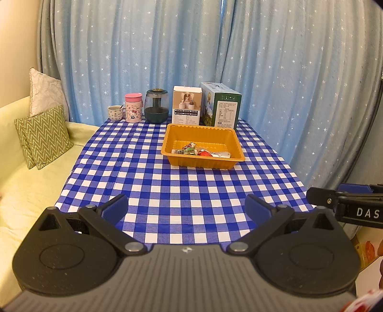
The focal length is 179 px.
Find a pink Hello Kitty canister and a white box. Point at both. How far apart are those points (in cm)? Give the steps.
Pink Hello Kitty canister: pixel (133, 108), depth: about 85.3 cm
White box: pixel (186, 106), depth: about 81.9 cm
Difference across the image: about 26.8 cm
Depth difference = 85.3 - 81.9 = 3.4 cm
Straight-line distance = sqrt(difference across the image^2 + depth difference^2) = sqrt(26.8^2 + 3.4^2) = 27.0 cm
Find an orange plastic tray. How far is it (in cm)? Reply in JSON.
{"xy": [178, 134], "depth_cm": 72.9}
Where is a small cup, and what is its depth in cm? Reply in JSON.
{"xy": [115, 113], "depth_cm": 86.0}
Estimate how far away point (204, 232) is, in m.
0.390
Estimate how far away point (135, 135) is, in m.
0.765
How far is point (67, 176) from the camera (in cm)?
95.2
